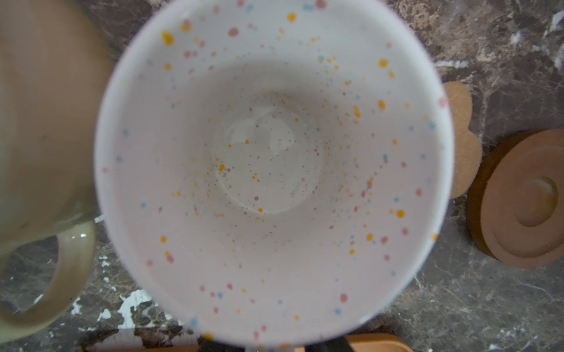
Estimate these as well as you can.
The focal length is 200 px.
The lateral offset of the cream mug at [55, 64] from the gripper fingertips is 63 mm to the left.
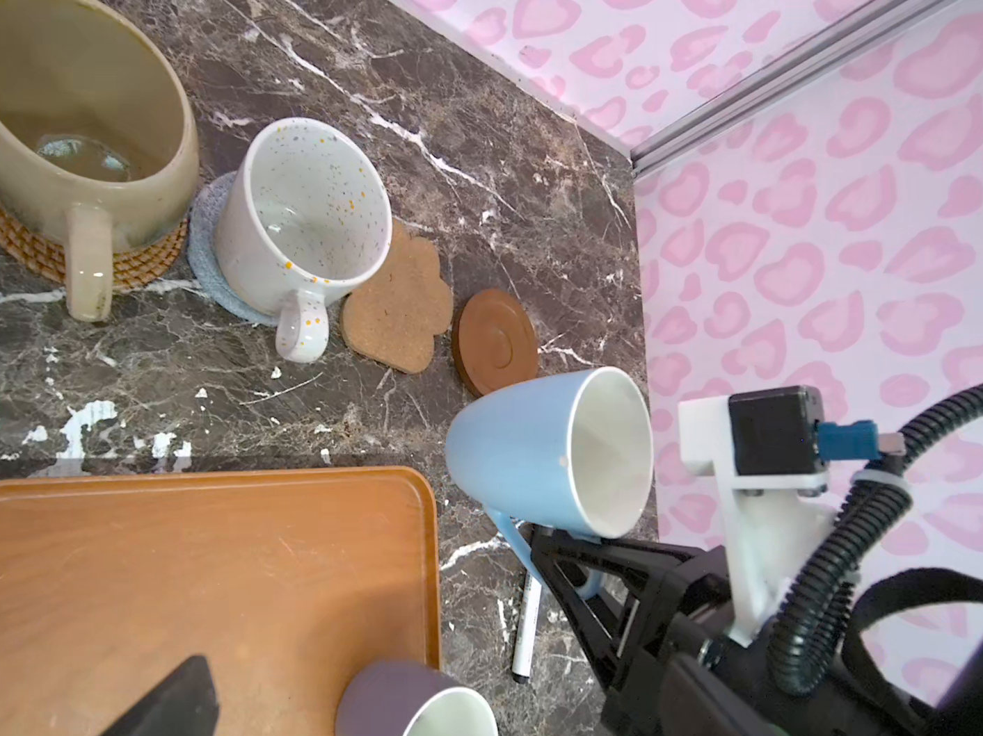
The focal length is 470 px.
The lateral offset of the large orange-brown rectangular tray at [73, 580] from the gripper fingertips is 199 mm to the left.
